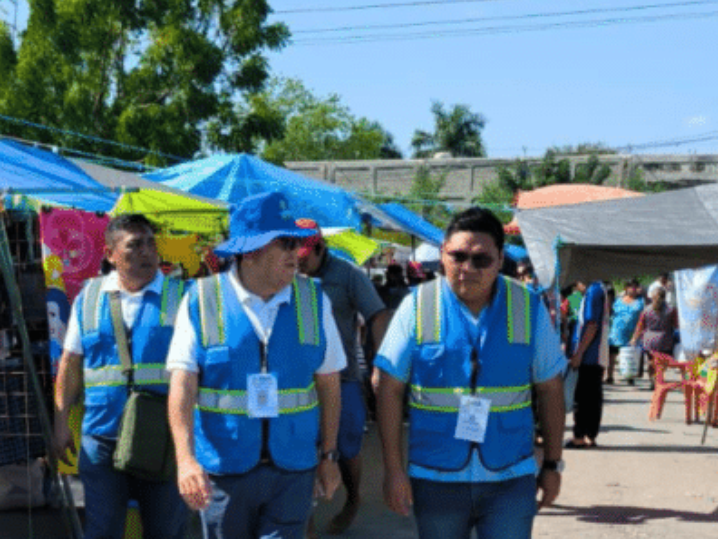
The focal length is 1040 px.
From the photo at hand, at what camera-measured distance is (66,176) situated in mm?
7480

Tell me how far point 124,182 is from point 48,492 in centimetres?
270

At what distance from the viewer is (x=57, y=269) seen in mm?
5913

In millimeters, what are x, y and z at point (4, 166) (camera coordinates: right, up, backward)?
(-2343, 683, -6865)

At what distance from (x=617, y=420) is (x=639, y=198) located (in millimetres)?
6783

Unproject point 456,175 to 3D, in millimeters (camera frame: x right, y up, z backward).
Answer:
(3971, 3864, -43048)

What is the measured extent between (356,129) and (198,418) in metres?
66.3

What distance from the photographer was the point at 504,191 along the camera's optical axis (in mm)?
39653

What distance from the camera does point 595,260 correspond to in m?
5.94

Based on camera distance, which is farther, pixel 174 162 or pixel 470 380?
pixel 174 162

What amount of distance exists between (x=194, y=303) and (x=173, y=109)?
14.6 meters

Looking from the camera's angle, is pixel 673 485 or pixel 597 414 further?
pixel 597 414

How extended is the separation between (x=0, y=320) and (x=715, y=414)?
8.90 metres

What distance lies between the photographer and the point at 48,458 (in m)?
5.88

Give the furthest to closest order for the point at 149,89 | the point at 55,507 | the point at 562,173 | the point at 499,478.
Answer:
the point at 562,173 → the point at 149,89 → the point at 55,507 → the point at 499,478

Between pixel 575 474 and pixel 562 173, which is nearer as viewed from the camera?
pixel 575 474

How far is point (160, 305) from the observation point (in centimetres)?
462

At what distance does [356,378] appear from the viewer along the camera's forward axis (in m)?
6.62

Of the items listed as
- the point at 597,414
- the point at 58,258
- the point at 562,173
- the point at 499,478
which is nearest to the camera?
the point at 499,478

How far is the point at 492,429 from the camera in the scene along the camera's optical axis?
3792 millimetres

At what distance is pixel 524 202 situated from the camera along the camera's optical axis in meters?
13.3

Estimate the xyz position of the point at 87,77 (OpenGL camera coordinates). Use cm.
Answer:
(-468, 332, -1800)

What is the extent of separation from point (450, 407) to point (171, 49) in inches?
599
